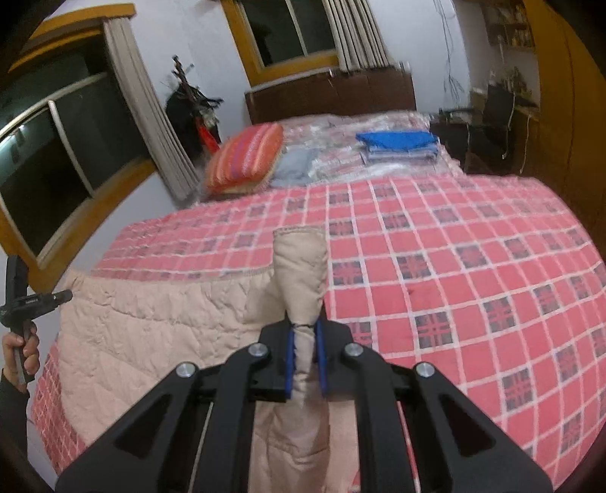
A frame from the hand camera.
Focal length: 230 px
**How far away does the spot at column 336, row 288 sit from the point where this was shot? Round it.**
32 cm or so.

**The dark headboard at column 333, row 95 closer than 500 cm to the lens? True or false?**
true

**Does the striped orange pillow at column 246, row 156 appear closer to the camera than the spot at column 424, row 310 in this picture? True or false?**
false

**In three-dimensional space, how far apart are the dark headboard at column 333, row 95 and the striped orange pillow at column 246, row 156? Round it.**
Just about 140 cm.

